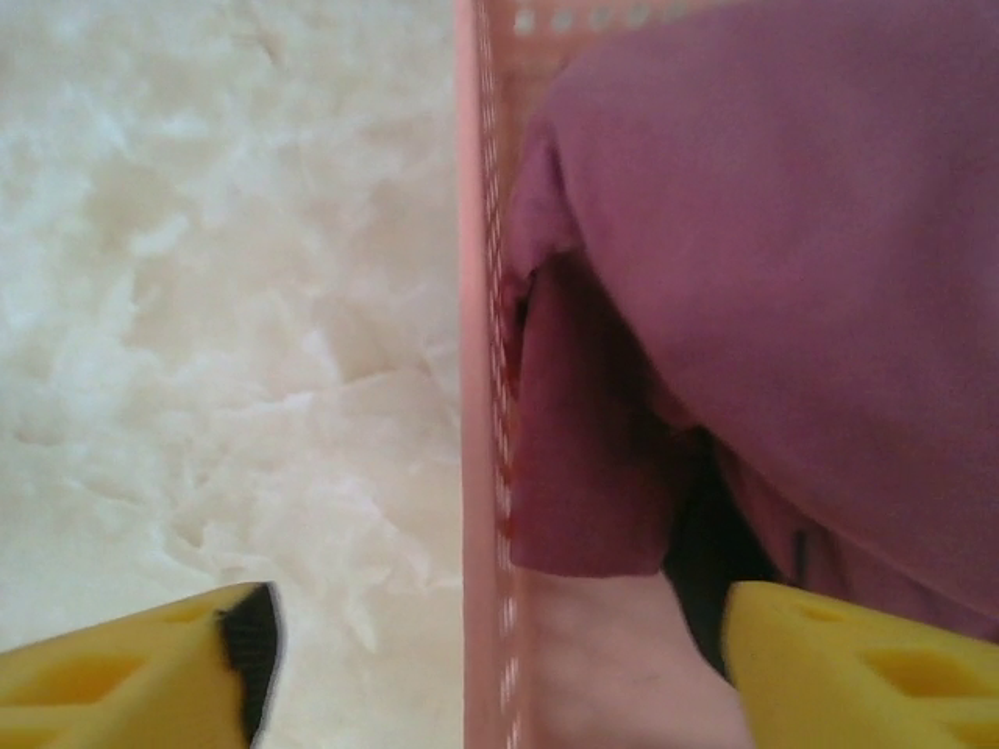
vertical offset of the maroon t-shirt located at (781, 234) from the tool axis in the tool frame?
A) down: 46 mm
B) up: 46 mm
B

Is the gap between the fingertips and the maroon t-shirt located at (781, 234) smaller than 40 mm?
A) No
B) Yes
A

